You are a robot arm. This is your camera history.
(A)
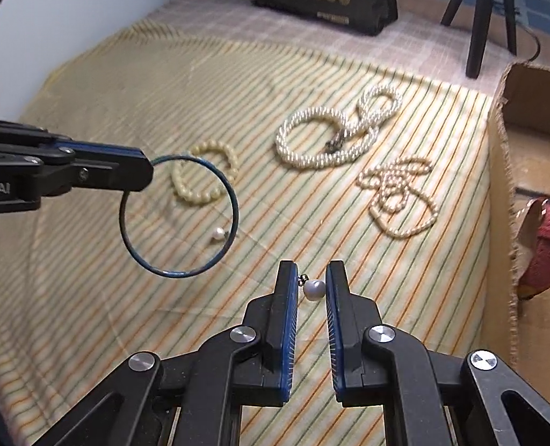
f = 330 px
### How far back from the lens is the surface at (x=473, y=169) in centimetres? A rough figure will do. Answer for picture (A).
approx. 22 cm

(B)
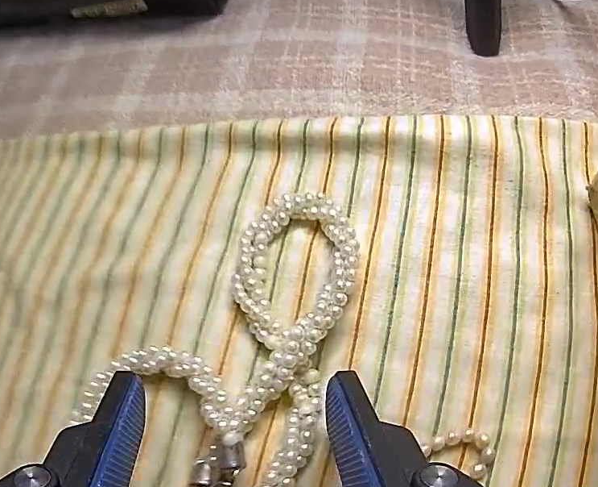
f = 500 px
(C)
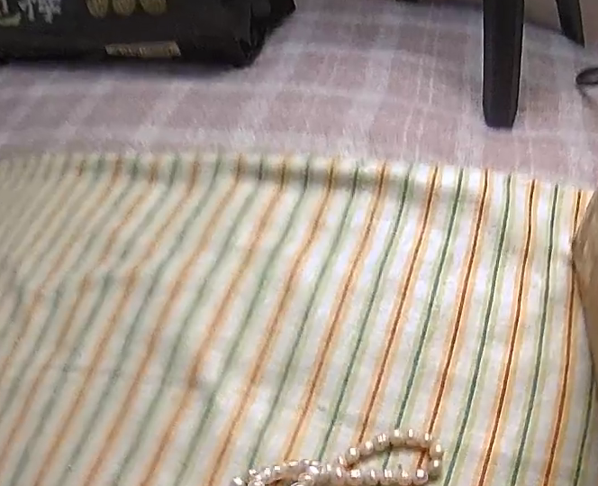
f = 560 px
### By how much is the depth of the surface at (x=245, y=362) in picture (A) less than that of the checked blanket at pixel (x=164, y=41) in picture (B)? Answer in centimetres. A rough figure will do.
14 cm

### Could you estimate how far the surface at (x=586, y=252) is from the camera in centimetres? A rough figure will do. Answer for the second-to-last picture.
approx. 14 cm

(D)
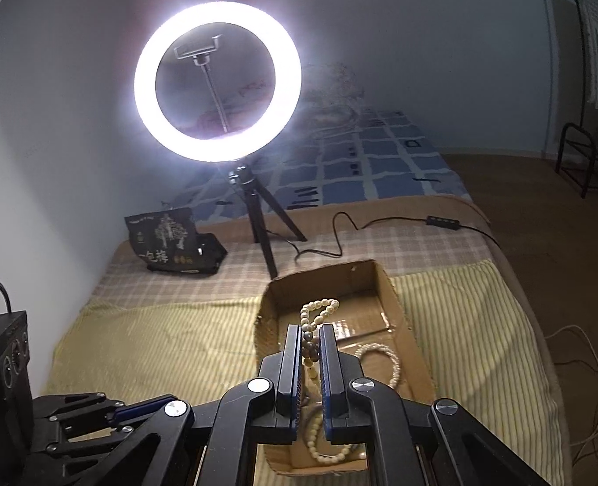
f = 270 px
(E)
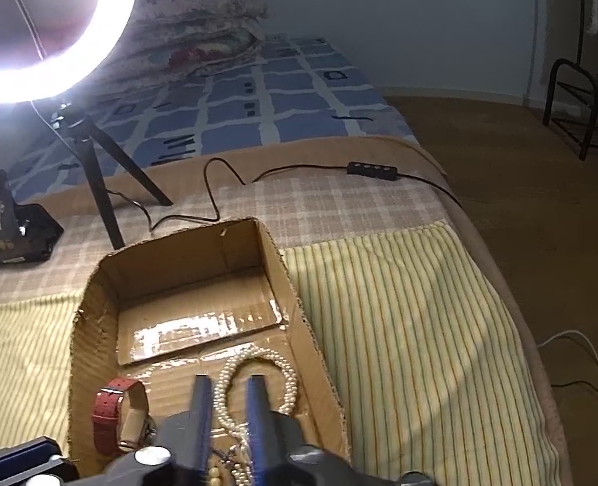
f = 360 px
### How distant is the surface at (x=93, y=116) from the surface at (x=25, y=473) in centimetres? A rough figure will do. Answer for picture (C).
approx. 18 cm

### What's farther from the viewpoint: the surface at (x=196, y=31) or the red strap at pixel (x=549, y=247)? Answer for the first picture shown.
the surface at (x=196, y=31)

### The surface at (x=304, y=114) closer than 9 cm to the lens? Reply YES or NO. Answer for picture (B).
NO

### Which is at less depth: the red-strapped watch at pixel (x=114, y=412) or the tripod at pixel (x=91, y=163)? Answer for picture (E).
the red-strapped watch

